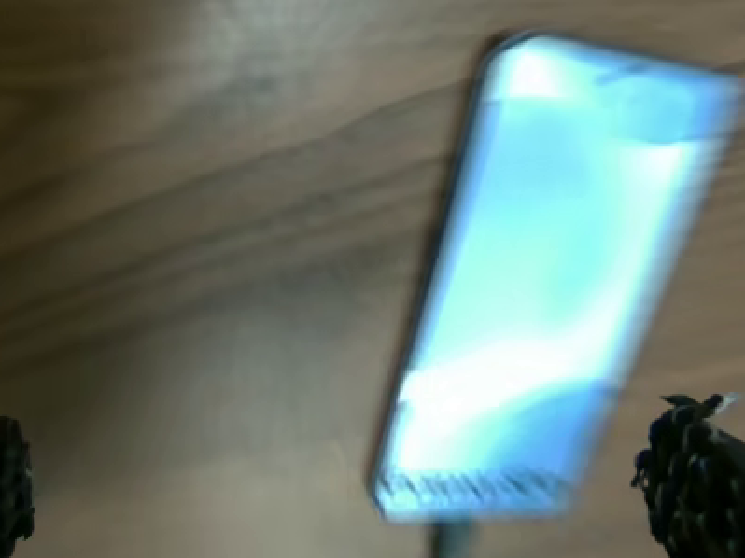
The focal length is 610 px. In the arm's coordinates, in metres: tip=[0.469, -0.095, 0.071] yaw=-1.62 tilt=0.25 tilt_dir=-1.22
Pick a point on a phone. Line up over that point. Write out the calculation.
Phone: at (600, 124)
Where the gripper would land: (254, 267)
Error right in the image ≈ 0.091 m
Error up in the image ≈ 0.038 m
Image right, in the arm's axes = (cos(yaw), sin(yaw)) = (cos(-1.62), sin(-1.62)) = (-0.049, -0.999)
Image up, in the arm's axes = (-sin(yaw), cos(yaw)) = (0.999, -0.049)
Move = error right × image right + error up × image up = 0.091 × (-0.049, -0.999) + 0.038 × (0.999, -0.049) = (0.034, -0.093) m
Goal = tip + move = (0.469, -0.095) + (0.034, -0.093) = (0.503, -0.188) m
Length of the move = √(0.034² + (-0.093)²) = 0.099 m
Lined up to begin with (within 0.02 m)? 0.099 ≥ 0.02, so no
